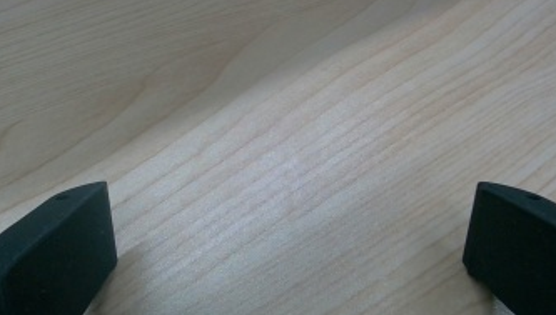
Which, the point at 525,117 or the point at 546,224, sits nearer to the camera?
the point at 546,224

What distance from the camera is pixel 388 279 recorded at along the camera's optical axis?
0.120m

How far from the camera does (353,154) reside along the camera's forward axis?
0.153m

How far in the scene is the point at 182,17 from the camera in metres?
0.212

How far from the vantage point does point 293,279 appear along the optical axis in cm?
11.7

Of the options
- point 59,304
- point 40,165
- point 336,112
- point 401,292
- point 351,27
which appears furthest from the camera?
point 351,27

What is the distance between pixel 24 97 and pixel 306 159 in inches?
5.26

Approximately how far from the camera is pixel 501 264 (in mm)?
87

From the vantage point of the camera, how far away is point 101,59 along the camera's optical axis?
183 millimetres

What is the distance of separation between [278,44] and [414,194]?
109 millimetres

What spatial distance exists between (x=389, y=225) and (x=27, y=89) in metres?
0.173

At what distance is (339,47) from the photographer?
20.1 centimetres

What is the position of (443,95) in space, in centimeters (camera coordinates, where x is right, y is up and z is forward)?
(8.0, 3.0, 18.1)

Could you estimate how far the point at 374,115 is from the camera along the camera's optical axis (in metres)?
0.169

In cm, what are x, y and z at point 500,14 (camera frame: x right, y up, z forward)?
(13.7, 8.9, 23.4)

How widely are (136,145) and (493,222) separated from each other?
0.127 metres

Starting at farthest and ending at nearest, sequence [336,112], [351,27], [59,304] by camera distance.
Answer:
[351,27] → [336,112] → [59,304]

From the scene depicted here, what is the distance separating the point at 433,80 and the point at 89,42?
182mm

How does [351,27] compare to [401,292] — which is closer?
[401,292]

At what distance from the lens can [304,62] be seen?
0.191 metres

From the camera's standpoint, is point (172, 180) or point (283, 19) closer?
point (172, 180)

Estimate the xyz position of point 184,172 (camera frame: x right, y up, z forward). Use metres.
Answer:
(-0.037, -0.006, 0.141)

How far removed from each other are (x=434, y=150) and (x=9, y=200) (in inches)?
6.69
